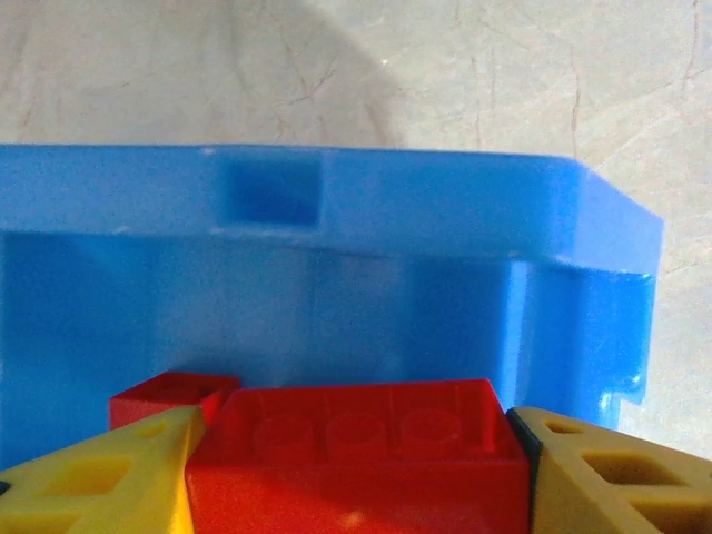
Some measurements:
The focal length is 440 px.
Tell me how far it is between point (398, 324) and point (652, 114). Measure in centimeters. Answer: roughly 10.8 centimeters
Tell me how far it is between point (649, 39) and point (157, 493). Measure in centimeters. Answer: roughly 18.4 centimeters
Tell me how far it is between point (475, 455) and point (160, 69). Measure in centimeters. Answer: roughly 17.4 centimeters
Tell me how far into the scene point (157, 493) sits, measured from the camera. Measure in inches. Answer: roughly 2.8 inches
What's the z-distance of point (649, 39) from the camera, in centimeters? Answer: roughly 14.0 centimeters
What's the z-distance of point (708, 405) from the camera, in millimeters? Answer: roughly 142 millimeters
